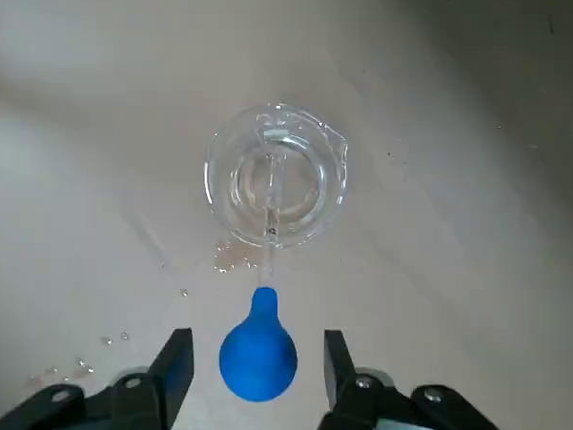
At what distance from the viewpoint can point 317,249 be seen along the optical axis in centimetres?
35.4

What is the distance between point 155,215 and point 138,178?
0.126 feet

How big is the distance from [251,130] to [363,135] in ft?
0.350

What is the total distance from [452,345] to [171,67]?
1.248ft

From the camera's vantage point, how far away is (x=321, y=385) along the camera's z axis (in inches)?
14.15

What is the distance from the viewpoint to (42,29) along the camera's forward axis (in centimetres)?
34.8

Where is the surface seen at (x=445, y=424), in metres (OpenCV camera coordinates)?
(0.038, 0.050, 0.087)

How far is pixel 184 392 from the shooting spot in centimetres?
13.5

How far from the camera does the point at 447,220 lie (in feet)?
1.158

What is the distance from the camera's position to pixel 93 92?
0.349 metres

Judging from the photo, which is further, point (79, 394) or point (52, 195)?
point (52, 195)

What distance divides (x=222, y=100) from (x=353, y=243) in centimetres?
18.4

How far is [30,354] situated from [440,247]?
16.35 inches

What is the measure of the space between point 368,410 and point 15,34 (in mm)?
440

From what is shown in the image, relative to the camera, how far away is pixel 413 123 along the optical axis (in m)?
0.350

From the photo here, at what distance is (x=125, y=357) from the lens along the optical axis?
35.9 centimetres

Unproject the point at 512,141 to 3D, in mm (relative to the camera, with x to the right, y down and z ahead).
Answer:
(214, -70, 350)

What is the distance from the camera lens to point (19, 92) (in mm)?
350

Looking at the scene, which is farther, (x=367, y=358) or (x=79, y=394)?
(x=367, y=358)

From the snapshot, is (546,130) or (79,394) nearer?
(79,394)

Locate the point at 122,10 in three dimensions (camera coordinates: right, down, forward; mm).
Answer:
(-157, -195, 347)
